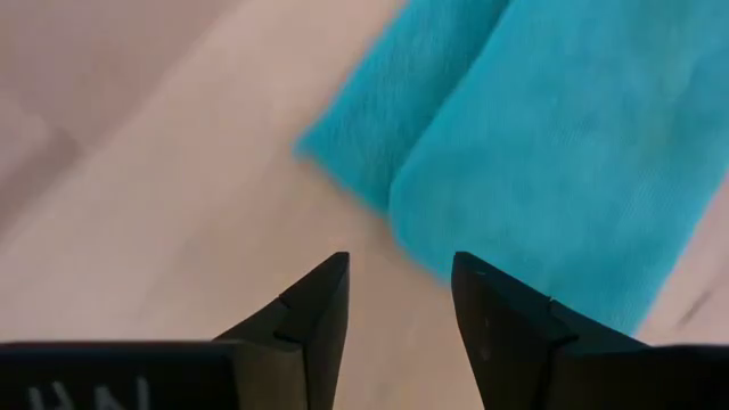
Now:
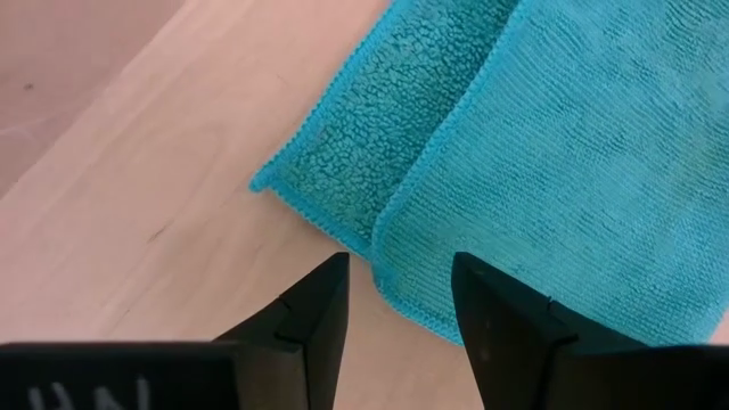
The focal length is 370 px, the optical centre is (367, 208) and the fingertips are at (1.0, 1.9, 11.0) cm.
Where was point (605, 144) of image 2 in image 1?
[581, 119]
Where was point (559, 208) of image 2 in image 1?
[543, 174]
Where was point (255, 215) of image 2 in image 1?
[295, 175]
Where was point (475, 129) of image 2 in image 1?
[474, 105]
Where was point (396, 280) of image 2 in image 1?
[409, 232]
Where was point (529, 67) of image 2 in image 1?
[519, 54]
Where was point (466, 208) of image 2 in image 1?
[466, 174]
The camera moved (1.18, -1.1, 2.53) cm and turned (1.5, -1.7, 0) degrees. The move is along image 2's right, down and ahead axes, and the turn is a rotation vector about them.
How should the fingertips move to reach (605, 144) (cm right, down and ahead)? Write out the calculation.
Match in image 1: (581, 119)
Lens distortion: small
With the camera's turn undone = (581, 119) rotated by (-1.5, 1.7, 0) degrees = (595, 128)
Parallax in y = 128 − 144 = -16 px
Pixels from centre = 128 − 208 = -80 px
Depth = (focal length × move down − pixels from centre × move ahead) ÷ parallax = (370 × (-1.1) − (-80) × 2.53) ÷ (-16) = (-407 − (-202.4)) ÷ (-16) = -204.6 ÷ (-16) = 12.8 cm
Right of the camera = (x − centre x) × depth ÷ focal length = (605 − 367) × 12.8 ÷ 370 = 8.2 cm
Down from the camera = (y − centre y) × depth ÷ focal length = (144 − 208) × 12.8 ÷ 370 = -2.2 cm
Offset = (right, down, depth) − fingertips = (8.2, -2.2, 12.8) − (1.0, 1.9, 11.0) = (7.2, -4.1, 1.8) cm
Between the fingers? no
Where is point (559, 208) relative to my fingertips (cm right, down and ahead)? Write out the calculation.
Match in image 1: (543, 174)
Lens distortion: small
With the camera's turn undone = (543, 174) rotated by (-1.5, 1.7, 0) degrees = (556, 183)
Parallax in y = 183 − 208 = -25 px
Pixels from centre = 183 − 208 = -25 px
Depth = (focal length × move down − pixels from centre × move ahead) ÷ parallax = (370 × (-1.1) − (-25) × 2.53) ÷ (-25) = (-407 − (-63.25)) ÷ (-25) = -343.75 ÷ (-25) = 13.8 cm
Right of the camera = (x − centre x) × depth ÷ focal length = (559 − 367) × 13.8 ÷ 370 = 7.2 cm
Down from the camera = (y − centre y) × depth ÷ focal length = (208 − 208) × 13.8 ÷ 370 = 0.0 cm
Offset = (right, down, depth) − fingertips = (7.2, 0.0, 13.8) − (1.0, 1.9, 11.0) = (6.2, -1.9, 2.8) cm
Between the fingers? no
